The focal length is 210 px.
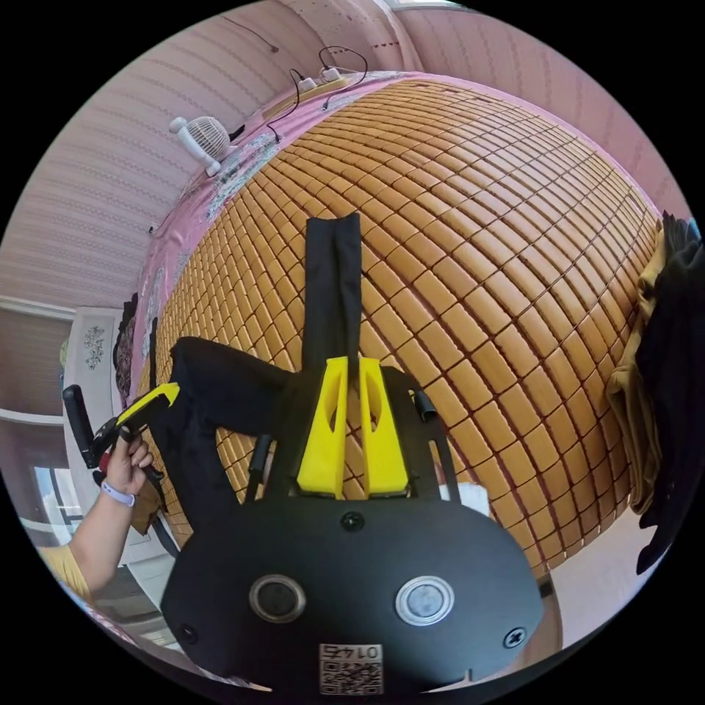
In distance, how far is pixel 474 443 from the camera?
13.6cm

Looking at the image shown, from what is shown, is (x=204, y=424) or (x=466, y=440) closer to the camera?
(x=466, y=440)

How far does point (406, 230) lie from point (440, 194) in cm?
6.1

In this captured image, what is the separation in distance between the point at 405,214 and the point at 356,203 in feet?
0.21

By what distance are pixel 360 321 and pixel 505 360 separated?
0.413ft

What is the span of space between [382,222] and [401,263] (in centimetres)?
5.6

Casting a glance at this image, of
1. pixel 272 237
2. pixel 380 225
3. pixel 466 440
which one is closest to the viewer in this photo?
pixel 466 440

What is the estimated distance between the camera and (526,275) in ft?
0.42

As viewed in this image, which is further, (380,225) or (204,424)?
(204,424)

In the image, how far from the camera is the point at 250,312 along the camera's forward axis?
245mm

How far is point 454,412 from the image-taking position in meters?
0.14

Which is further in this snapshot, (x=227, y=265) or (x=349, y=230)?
(x=227, y=265)

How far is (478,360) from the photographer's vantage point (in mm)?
141

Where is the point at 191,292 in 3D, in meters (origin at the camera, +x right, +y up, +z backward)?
(-0.337, 0.138, -0.334)

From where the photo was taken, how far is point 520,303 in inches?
5.09

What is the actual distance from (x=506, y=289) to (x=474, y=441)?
124 mm

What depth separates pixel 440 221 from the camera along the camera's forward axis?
0.16 m

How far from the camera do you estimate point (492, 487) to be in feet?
0.41

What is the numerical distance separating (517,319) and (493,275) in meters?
0.04

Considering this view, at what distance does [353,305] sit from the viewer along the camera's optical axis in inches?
7.25

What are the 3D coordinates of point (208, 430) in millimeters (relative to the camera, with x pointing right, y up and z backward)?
(-225, -110, -261)

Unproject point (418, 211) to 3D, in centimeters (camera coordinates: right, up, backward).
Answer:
(6.5, 14.8, -16.9)

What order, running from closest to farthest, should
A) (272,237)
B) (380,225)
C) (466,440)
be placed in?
(466,440), (380,225), (272,237)
